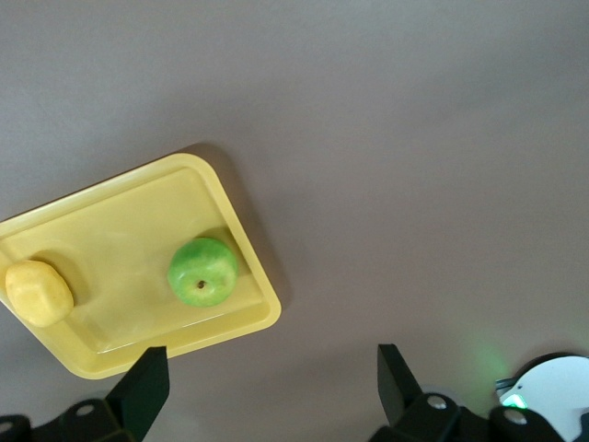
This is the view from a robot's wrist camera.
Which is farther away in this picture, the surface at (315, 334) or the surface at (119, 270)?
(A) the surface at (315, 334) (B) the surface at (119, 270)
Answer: A
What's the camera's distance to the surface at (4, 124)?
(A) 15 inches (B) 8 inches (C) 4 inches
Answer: A
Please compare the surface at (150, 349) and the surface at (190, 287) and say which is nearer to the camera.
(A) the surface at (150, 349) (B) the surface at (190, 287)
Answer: A
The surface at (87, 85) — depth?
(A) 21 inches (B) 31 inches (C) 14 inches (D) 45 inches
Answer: C
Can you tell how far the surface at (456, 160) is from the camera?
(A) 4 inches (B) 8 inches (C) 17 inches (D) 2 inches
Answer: C
